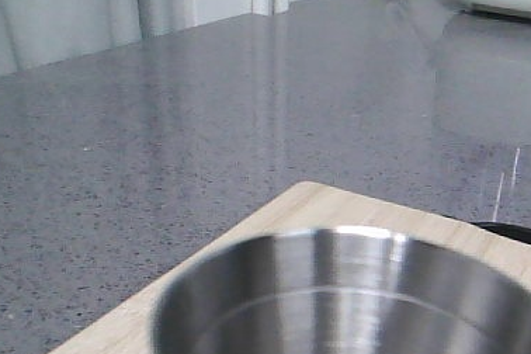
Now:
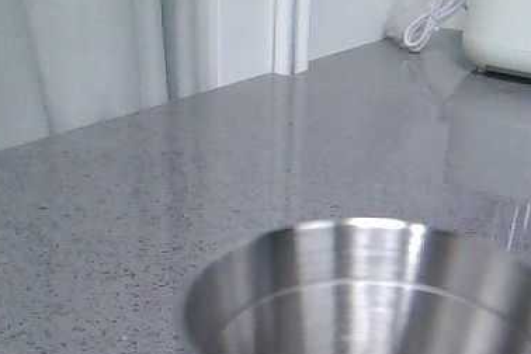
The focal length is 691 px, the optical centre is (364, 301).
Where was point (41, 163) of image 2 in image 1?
[7, 96]
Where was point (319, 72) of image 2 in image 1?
[301, 13]
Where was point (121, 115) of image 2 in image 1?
[93, 53]
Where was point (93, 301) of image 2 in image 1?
[53, 220]
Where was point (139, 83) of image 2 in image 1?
[111, 19]
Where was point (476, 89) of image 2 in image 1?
[464, 29]
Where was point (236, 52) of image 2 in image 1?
out of view
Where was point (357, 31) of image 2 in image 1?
out of view
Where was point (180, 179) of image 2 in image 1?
[150, 110]
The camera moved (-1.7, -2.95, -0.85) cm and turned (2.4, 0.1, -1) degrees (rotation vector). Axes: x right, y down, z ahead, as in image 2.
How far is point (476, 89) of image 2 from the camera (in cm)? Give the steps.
Same point in image 1: (464, 29)
Lens distortion: small
Corrected for the turn = (464, 29) rotated by (-2.4, -0.1, 1) degrees = (466, 64)
Disparity in y = 64 - 89 = -25 px
Pixels from centre = 64 - 301 = -237 px
Depth = (focal length * move down - pixels from centre * move ahead) / disparity = (691 * (-2.95) - (-237) * (-0.85)) / (-25) = (-2038.45 - 201.45) / (-25) = -2239.9 / (-25) = 89.6 cm
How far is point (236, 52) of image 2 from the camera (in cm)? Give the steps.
Same point in image 1: out of view, so can't triangulate
Estimated depth ~ 80.4 cm
